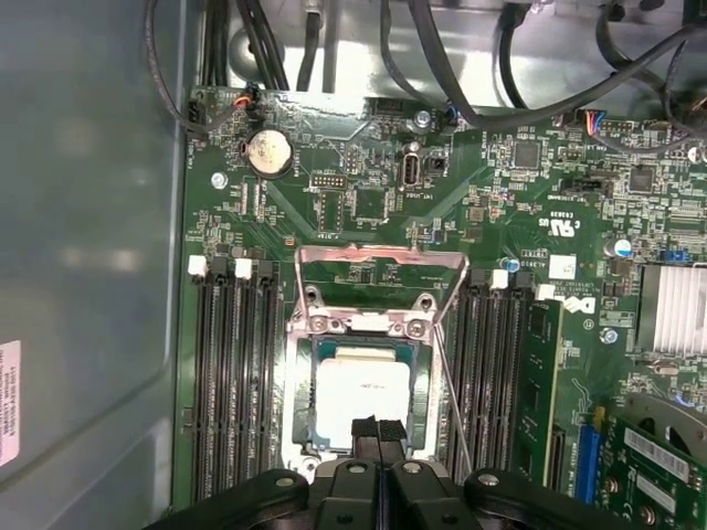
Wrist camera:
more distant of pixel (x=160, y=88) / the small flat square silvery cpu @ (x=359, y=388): small flat square silvery cpu @ (x=359, y=388)
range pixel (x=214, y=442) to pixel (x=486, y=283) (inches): 6.0
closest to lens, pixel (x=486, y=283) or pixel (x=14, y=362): pixel (x=14, y=362)
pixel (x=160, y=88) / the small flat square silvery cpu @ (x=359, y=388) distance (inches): 6.1
